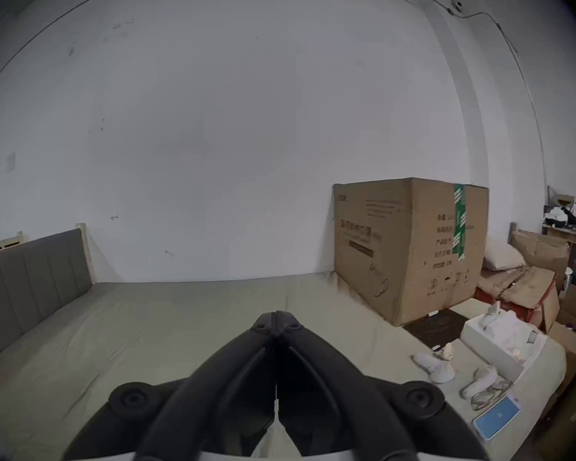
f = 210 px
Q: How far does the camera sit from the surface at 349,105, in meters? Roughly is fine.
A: About 1.03 m from the camera.
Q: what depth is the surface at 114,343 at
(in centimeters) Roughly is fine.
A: The depth is 45 cm.
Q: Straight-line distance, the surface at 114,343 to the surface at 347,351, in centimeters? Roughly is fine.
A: Approximately 75 cm.
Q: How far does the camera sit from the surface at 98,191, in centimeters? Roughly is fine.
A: Somewhere near 84 cm.
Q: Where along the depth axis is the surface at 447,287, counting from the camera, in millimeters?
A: It's 625 mm away.
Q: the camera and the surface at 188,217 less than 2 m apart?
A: Yes
